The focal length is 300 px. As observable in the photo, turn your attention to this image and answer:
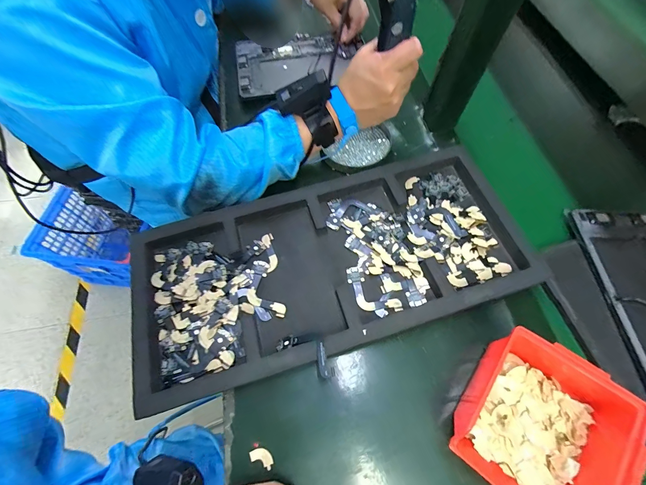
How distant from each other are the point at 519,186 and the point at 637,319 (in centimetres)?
27.7

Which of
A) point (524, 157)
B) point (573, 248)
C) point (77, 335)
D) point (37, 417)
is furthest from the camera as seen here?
point (77, 335)

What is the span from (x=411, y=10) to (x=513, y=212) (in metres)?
0.416

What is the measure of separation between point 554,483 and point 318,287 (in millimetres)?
294

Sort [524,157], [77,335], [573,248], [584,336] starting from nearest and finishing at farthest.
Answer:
[584,336] → [573,248] → [524,157] → [77,335]

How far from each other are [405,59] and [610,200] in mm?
482

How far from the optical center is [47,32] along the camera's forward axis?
0.866 ft

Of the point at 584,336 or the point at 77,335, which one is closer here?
the point at 584,336

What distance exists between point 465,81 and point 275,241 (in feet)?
1.149

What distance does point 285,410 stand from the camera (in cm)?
33.5

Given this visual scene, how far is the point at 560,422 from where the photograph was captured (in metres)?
0.294

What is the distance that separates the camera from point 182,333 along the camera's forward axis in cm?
34.2

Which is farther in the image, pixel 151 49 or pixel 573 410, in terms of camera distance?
pixel 151 49

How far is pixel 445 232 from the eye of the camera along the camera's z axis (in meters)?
0.391

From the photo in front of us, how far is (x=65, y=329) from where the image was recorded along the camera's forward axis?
1.018 metres

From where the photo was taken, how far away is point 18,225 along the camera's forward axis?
3.842ft

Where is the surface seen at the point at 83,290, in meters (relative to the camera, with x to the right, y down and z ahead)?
(-0.890, 0.180, 1.098)

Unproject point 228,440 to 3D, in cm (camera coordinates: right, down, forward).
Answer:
(-10.1, 21.0, 31.4)

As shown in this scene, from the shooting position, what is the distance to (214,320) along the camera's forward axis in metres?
0.349

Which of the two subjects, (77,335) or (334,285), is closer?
(334,285)

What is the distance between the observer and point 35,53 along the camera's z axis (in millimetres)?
273

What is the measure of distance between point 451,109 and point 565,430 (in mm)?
428

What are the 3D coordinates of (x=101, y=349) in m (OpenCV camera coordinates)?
(-0.754, 0.363, 1.003)
